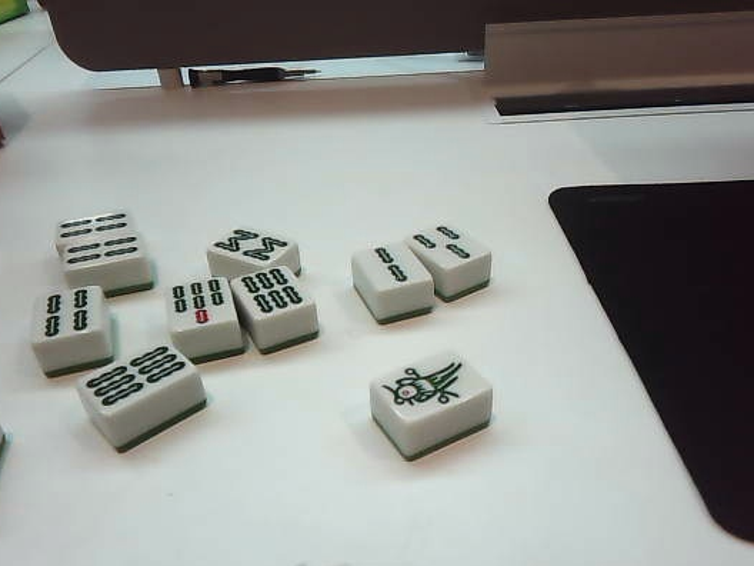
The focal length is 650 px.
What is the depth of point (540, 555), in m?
0.231
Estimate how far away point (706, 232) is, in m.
0.400
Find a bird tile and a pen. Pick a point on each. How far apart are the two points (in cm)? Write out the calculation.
Bird tile: pixel (431, 405), depth: about 26.0 cm
Pen: pixel (254, 73), depth: about 68.9 cm
Difference across the image: about 34.7 cm
Depth difference = 68.9 - 26.0 = 42.9 cm
Straight-line distance = sqrt(difference across the image^2 + depth difference^2) = sqrt(34.7^2 + 42.9^2) = 55.2 cm
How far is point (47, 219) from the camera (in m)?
0.452
